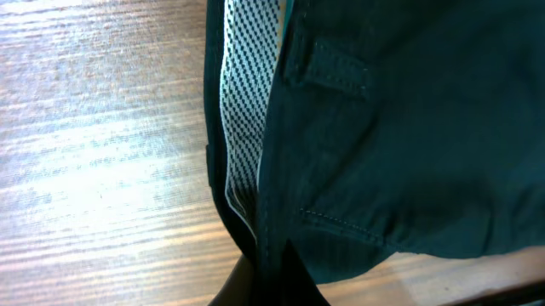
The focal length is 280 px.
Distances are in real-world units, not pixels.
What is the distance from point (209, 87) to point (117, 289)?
14.8cm

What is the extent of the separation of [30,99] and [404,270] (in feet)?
0.940

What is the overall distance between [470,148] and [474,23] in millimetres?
72

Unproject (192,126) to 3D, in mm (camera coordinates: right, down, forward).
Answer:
(-36, -12, 123)

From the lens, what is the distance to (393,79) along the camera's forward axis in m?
0.125

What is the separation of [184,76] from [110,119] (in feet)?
0.118

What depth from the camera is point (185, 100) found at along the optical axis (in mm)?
116

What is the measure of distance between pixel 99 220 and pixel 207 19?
0.371 feet

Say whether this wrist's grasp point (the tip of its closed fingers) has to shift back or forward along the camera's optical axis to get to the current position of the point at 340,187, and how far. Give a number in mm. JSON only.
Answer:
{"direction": "forward", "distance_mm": 55}

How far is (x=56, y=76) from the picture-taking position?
100 millimetres

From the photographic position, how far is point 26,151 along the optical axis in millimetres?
113

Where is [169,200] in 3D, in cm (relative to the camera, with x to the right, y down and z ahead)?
(-5.4, 2.4, 14.3)

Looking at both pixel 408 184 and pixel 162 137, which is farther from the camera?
pixel 408 184

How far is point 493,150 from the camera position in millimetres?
165

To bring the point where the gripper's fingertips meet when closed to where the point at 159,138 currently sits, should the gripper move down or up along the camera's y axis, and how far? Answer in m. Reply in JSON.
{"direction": "up", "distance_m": 0.041}

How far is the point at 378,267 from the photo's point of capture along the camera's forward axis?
23.3 centimetres

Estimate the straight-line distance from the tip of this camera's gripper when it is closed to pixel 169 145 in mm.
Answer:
67

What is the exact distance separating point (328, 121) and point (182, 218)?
0.307 ft

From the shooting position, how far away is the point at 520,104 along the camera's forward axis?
151mm

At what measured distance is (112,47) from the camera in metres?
0.099

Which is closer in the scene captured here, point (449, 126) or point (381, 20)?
point (381, 20)

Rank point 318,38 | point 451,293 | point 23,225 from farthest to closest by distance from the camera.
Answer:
1. point 451,293
2. point 23,225
3. point 318,38

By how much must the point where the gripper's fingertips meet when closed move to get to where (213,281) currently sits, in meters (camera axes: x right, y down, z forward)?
(-0.040, 0.056, 0.096)

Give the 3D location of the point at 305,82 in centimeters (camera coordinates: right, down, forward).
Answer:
(1.4, -3.0, 11.6)

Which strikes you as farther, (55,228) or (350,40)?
(55,228)

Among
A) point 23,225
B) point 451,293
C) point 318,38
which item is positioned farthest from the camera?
point 451,293

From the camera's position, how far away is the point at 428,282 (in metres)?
0.275
